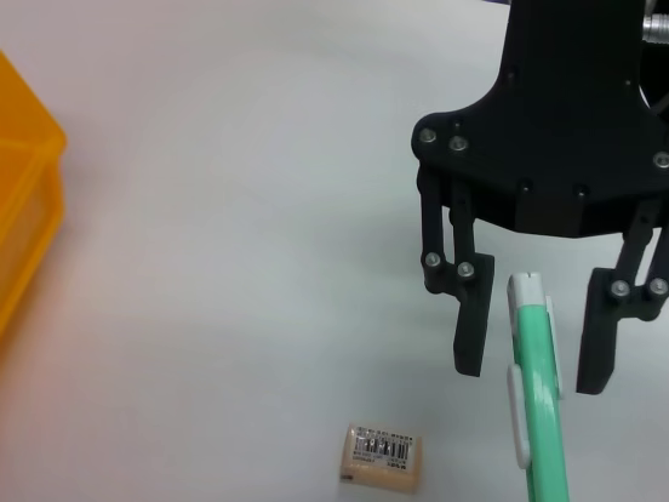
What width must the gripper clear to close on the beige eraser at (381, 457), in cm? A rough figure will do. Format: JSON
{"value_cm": 3}

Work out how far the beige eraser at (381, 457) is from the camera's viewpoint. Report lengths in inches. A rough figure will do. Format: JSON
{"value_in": 12}

